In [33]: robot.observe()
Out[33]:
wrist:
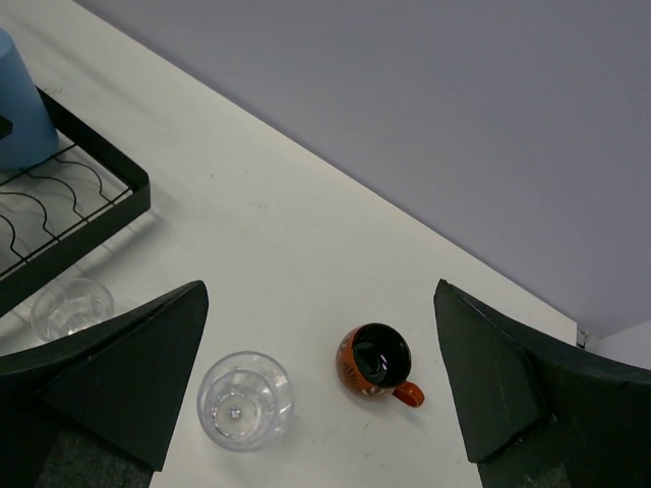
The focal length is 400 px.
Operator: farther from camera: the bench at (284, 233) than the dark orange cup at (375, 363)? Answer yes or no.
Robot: yes
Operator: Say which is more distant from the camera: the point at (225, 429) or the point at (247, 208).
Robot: point at (247, 208)
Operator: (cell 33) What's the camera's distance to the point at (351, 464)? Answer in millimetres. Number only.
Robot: 428
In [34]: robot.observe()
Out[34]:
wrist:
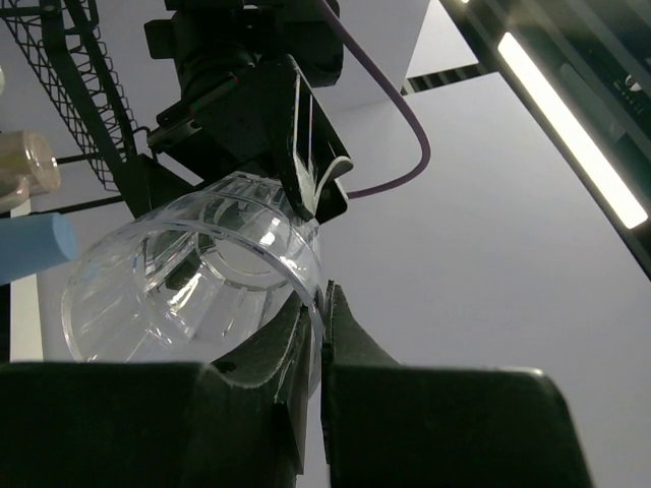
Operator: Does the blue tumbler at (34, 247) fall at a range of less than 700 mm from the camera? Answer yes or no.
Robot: yes
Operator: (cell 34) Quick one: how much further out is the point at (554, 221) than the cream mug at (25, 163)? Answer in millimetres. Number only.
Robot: 440
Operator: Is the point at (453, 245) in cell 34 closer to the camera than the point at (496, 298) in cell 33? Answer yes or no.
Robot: no
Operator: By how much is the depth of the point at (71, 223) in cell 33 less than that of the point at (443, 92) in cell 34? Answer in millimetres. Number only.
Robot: 627
